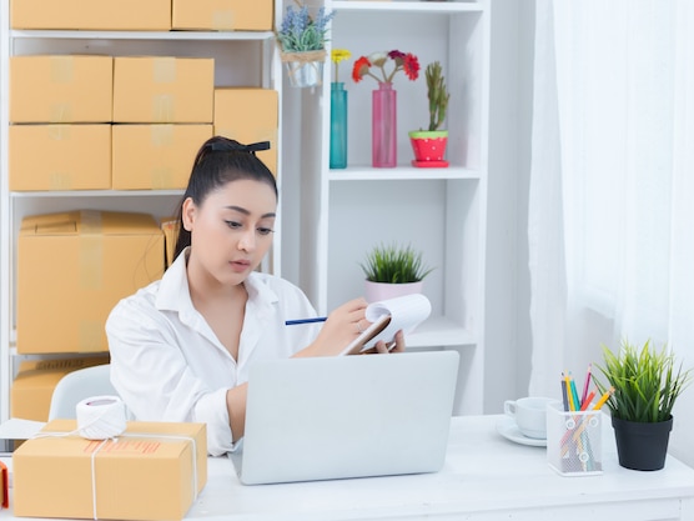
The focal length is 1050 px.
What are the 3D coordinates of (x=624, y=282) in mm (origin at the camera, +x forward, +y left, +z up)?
(2319, -611, -49)

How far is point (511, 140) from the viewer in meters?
3.27

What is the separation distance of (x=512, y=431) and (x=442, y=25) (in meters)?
1.68

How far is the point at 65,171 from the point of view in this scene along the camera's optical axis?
2651mm

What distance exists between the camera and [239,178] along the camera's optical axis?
216 centimetres

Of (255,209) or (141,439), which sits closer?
(141,439)

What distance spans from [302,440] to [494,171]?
1.81 metres

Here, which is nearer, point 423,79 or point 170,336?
point 170,336

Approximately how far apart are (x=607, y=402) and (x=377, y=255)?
1.29m

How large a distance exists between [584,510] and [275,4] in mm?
1651

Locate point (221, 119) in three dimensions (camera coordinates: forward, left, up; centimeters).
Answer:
(272, 32, 36)

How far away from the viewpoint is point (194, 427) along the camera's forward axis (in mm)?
1616

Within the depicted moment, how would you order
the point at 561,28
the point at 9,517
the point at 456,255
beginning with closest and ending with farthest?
the point at 9,517 < the point at 561,28 < the point at 456,255

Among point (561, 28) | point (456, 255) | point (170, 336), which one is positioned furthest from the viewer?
point (456, 255)

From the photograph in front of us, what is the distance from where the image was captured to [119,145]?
8.75ft

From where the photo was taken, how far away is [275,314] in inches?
90.5

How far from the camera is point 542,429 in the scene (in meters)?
1.85

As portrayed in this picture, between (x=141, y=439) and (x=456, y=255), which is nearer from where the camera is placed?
(x=141, y=439)

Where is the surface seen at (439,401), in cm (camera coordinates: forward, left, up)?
(170, -15, -23)

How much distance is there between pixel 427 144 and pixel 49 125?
1.04 m

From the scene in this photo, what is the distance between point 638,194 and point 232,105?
3.48 feet

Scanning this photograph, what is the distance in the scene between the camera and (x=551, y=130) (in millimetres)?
2721

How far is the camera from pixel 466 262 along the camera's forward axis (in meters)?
3.08
